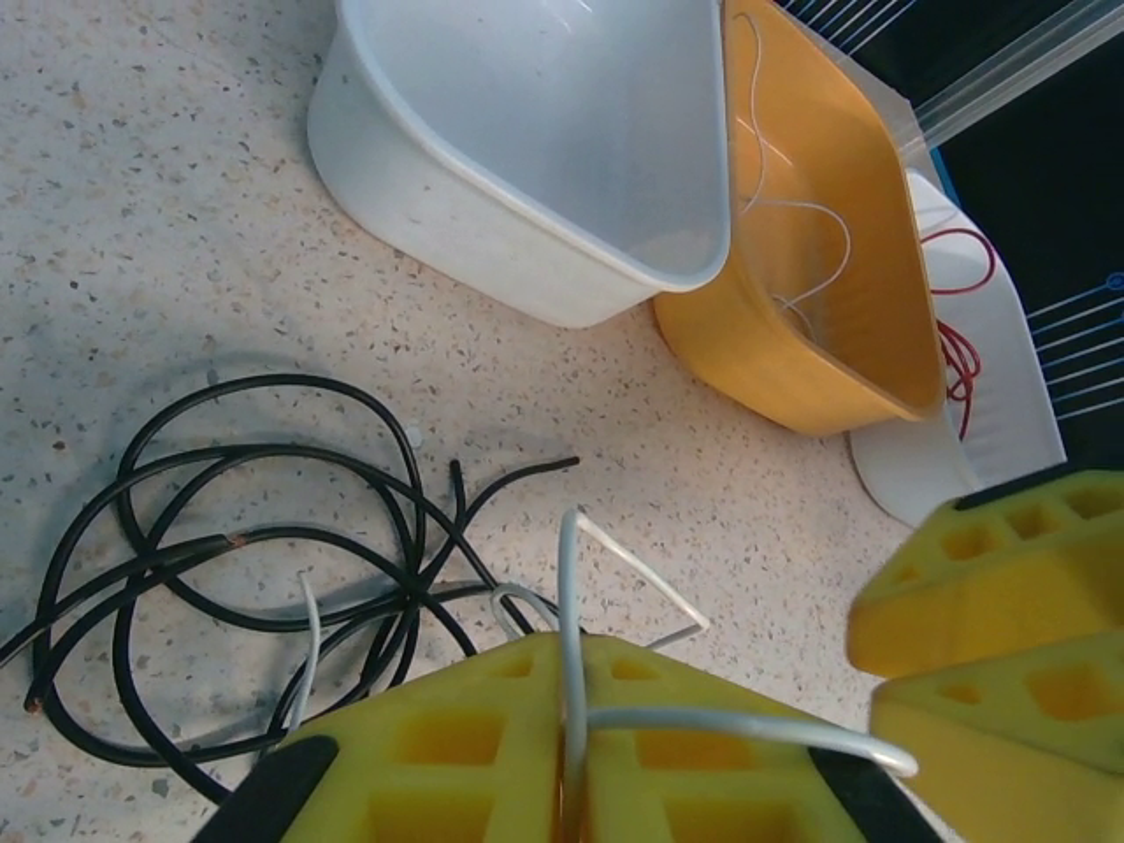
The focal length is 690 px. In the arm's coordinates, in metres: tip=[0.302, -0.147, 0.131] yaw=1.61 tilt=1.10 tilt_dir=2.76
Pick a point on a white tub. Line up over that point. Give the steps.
White tub: at (533, 148)
Where the gripper would land: (290, 714)
Error right in the image ≈ 0.063 m
Error up in the image ≈ 0.245 m
Image right, in the arm's axes = (cos(yaw), sin(yaw)) = (cos(1.61), sin(1.61)) = (-0.039, 0.999)
Image up, in the arm's axes = (-sin(yaw), cos(yaw)) = (-0.999, -0.039)
Move = error right * image right + error up * image up = 0.063 * (-0.039, 0.999) + 0.245 * (-0.999, -0.039) = (-0.247, 0.053) m
New position = tip + move = (0.302, -0.147) + (-0.247, 0.053) = (0.055, -0.094) m
Distance to move = sqrt((-0.247)^2 + 0.053^2) = 0.253 m
Lined up already (within 0.02 m)? 0.253 >= 0.02, so no
